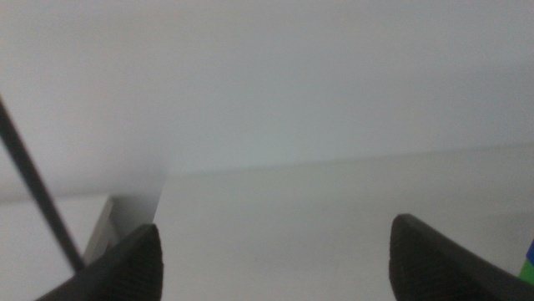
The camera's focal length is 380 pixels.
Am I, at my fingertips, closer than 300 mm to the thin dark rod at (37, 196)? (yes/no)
No
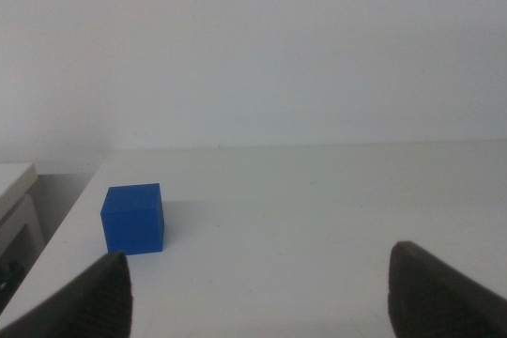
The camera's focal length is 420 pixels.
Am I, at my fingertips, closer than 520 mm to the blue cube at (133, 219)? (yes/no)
Yes
